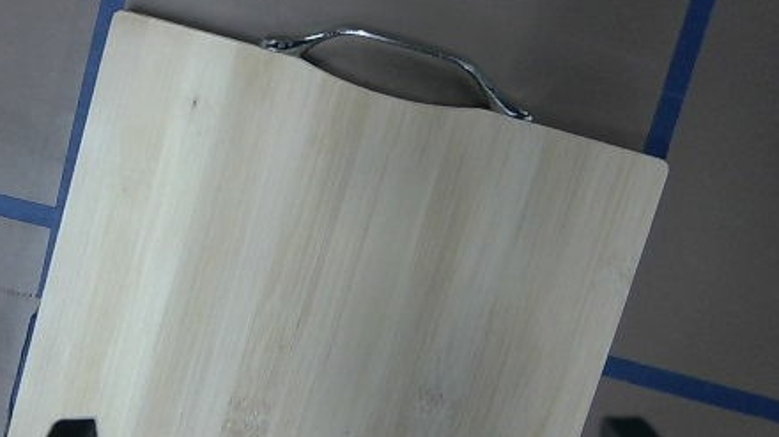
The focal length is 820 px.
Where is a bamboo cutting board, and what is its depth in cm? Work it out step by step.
Position in the image: (333, 303)
Edge pixels: (50, 271), (582, 420)
Size in pixels = √((582 − 50)² + (420 − 271)²) = 552 px
Physical size ≈ 23.7 cm
Distance from the camera = focal length × physical size ÷ size in pixels = 820 × 23.7 ÷ 552 = 35.2 cm
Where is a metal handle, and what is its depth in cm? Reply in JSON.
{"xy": [278, 45], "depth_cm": 35.0}
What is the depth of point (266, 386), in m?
0.355
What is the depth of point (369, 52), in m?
0.350
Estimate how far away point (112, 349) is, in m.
0.357
